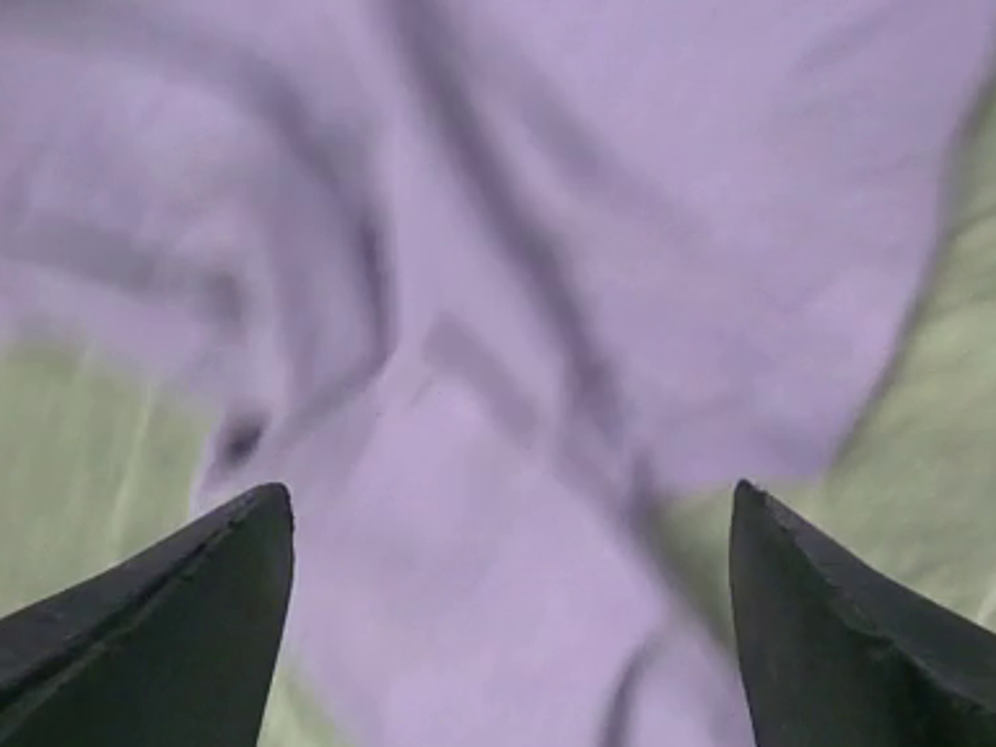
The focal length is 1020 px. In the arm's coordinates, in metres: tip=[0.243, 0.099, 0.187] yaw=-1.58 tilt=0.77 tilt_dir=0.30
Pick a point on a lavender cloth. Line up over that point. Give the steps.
Lavender cloth: pixel (483, 125)
Where the gripper would land: (698, 360)
Error right in the picture ≈ -0.070 m
Error up in the picture ≈ 0.073 m
Picture right, in the arm's axes = (cos(yaw), sin(yaw)) = (cos(-1.58), sin(-1.58)) = (-0.009, -1.000)
Picture up, in the arm's axes = (-sin(yaw), cos(yaw)) = (1.000, -0.009)
Move = error right × picture right + error up × picture up = -0.070 × (-0.009, -1.000) + 0.073 × (1.000, -0.009) = (0.074, 0.069) m
New position = tip + move = (0.243, 0.099) + (0.074, 0.069) = (0.317, 0.168) m
Distance to move = √(0.074² + 0.069²) = 0.101 m
Lined up before the move (within 0.02 m)? 0.101 ≥ 0.02, so no
